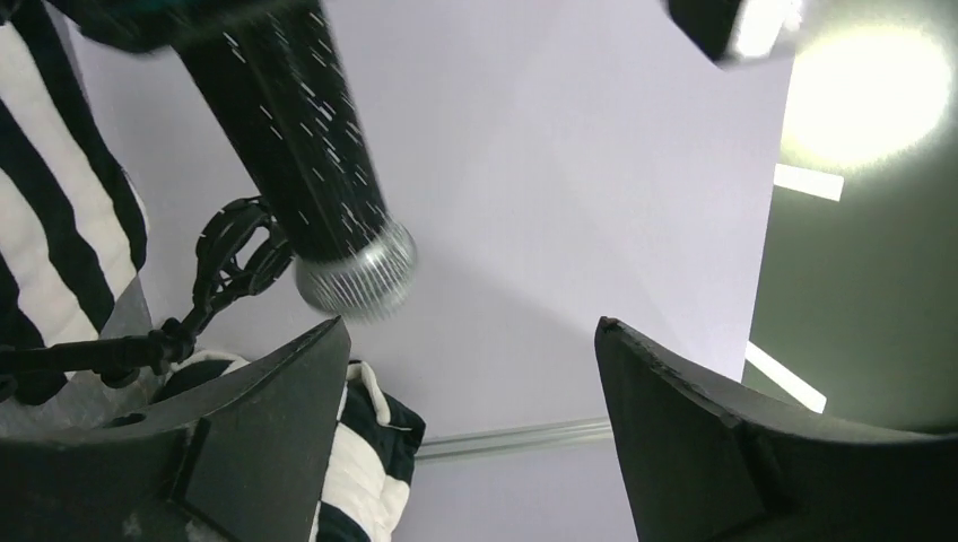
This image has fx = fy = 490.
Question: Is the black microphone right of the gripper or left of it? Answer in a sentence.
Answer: With the gripper as reference, the black microphone sits to the left.

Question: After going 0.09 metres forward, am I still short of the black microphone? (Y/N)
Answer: N

